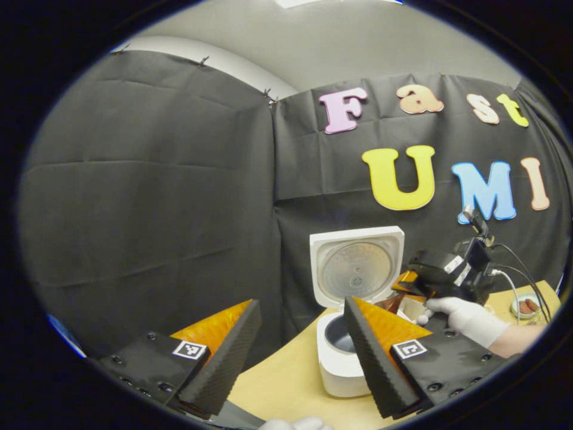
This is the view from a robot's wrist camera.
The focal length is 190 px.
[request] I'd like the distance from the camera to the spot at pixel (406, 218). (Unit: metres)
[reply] The range from the camera to the spot at pixel (406, 218) is 0.741 m.
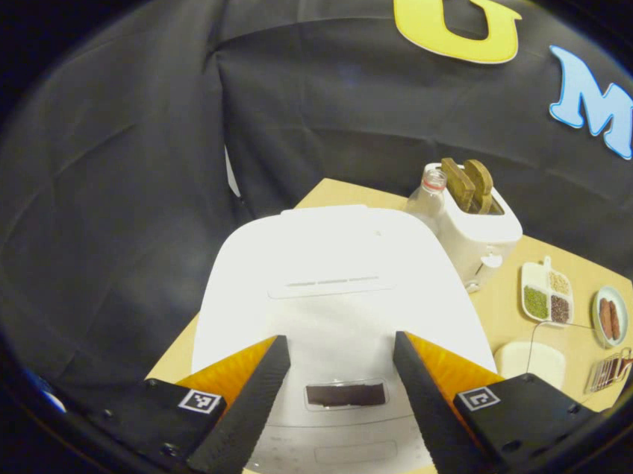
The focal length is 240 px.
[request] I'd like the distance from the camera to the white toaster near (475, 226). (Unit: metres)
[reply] The range from the camera to the white toaster near (475, 226) is 0.280 m.
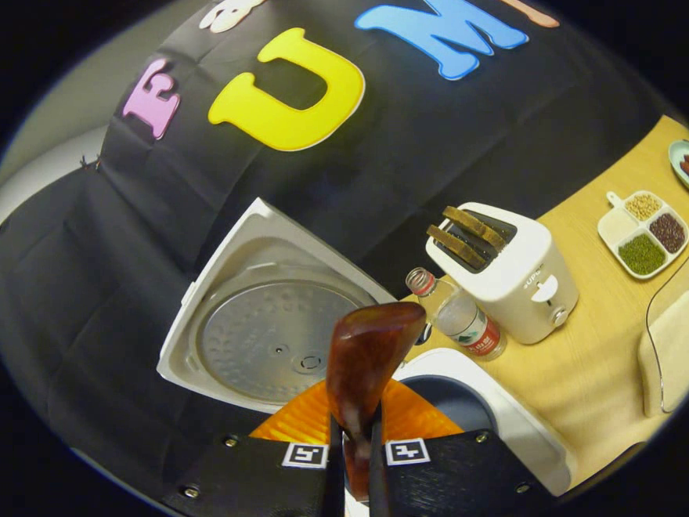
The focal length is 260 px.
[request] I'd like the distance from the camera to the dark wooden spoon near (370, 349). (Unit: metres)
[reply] The range from the camera to the dark wooden spoon near (370, 349) is 0.073 m.
